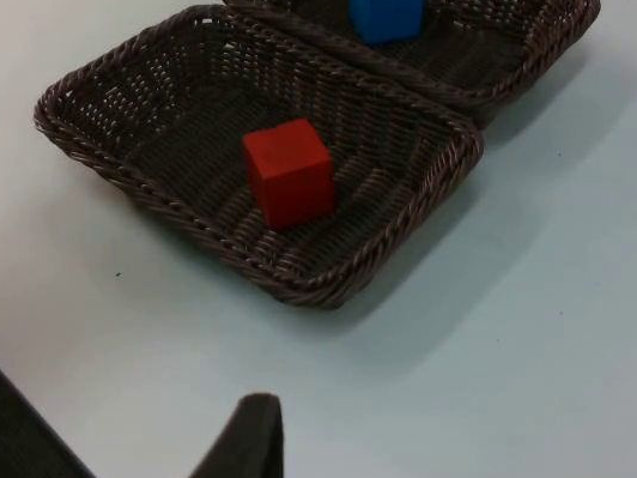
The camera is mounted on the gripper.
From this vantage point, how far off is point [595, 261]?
Approx. 49.5 centimetres
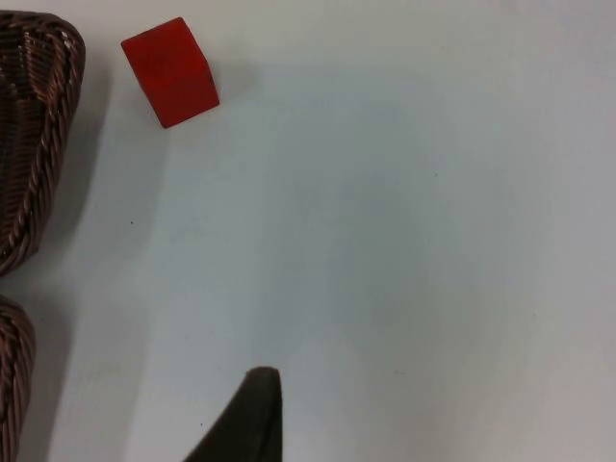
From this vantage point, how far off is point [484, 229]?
Approx. 42.2 centimetres
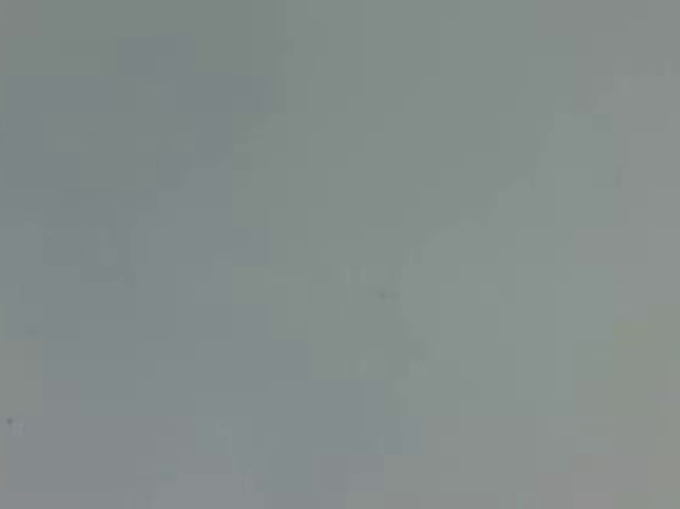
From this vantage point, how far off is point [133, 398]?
Approx. 46.9 centimetres
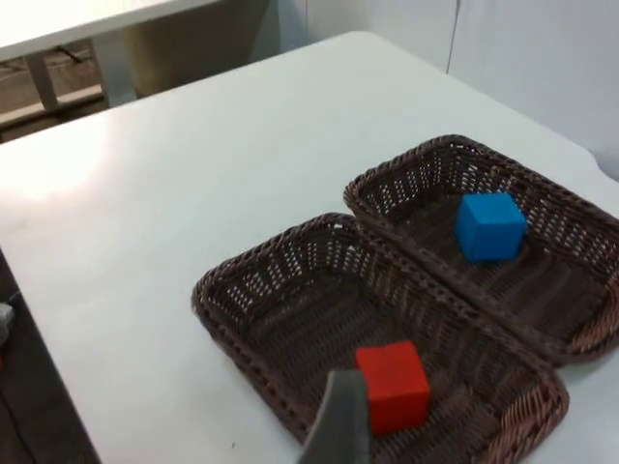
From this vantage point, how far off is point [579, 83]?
Approx. 75.9 centimetres
